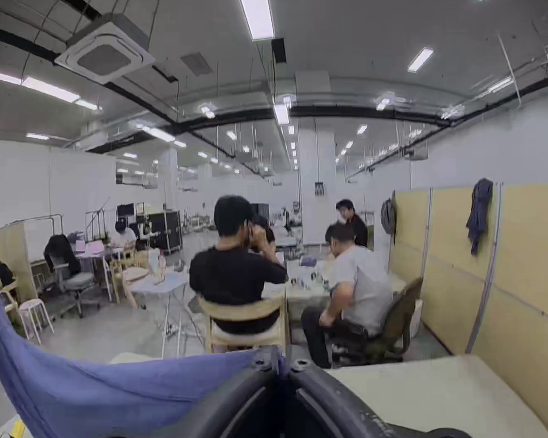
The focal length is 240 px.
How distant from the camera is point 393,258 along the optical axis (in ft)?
9.544

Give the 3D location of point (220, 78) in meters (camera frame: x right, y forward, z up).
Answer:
(-1.646, 6.330, 4.286)

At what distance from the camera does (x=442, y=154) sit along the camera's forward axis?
7215 millimetres

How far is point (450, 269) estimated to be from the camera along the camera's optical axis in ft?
5.189

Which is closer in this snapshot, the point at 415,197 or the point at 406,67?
the point at 415,197

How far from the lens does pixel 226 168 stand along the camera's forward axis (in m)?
8.493

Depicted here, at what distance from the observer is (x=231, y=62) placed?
5526 mm

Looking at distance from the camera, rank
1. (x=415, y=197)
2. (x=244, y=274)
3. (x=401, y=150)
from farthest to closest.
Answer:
(x=401, y=150)
(x=415, y=197)
(x=244, y=274)

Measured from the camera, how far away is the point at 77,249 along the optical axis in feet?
10.246

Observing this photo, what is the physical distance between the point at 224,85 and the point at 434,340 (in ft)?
26.170

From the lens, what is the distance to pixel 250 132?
811.0 centimetres

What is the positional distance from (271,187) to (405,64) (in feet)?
19.480

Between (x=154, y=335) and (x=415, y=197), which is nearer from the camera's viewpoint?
(x=154, y=335)

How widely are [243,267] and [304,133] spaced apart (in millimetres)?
5951

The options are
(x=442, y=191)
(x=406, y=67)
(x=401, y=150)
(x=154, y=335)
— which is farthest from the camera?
(x=401, y=150)

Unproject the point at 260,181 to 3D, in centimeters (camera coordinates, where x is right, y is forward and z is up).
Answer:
(-47.8, 837.7, 132.6)

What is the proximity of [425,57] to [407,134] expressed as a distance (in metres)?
3.459

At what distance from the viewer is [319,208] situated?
6.460 meters

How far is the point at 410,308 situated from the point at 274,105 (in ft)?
16.001

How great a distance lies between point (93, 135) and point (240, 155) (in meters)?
5.449

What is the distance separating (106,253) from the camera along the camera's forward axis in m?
3.042

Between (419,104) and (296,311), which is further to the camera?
(419,104)

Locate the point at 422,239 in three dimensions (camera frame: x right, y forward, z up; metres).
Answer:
(1.542, 2.147, -0.175)
